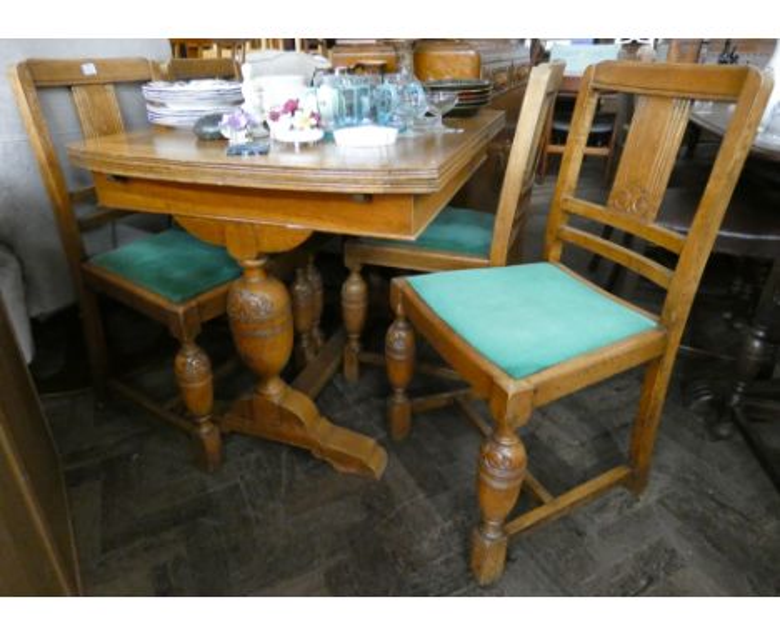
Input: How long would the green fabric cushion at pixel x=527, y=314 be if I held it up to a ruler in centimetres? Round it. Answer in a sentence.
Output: Measured along its longest side, the green fabric cushion at pixel x=527, y=314 is about 50 cm.
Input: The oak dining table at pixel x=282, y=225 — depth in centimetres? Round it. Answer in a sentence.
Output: The range from the camera to the oak dining table at pixel x=282, y=225 is 135 cm.
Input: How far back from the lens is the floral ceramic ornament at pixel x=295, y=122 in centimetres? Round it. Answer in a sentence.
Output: The floral ceramic ornament at pixel x=295, y=122 appears at a camera distance of 139 cm.
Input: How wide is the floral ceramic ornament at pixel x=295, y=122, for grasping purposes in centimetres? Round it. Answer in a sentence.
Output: For the floral ceramic ornament at pixel x=295, y=122, the width is 11 cm.
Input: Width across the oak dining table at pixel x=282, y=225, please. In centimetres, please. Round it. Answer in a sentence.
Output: Width-wise, the oak dining table at pixel x=282, y=225 comes in at 80 cm.
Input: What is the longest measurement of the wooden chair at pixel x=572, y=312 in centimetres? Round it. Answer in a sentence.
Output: At its longest, the wooden chair at pixel x=572, y=312 measures roughly 112 cm.
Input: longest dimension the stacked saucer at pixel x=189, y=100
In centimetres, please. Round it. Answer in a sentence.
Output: The overall length of the stacked saucer at pixel x=189, y=100 works out to 23 cm.
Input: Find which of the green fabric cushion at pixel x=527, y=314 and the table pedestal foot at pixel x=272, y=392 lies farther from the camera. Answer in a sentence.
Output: Of the green fabric cushion at pixel x=527, y=314 and the table pedestal foot at pixel x=272, y=392, the one farther from the camera is the table pedestal foot.
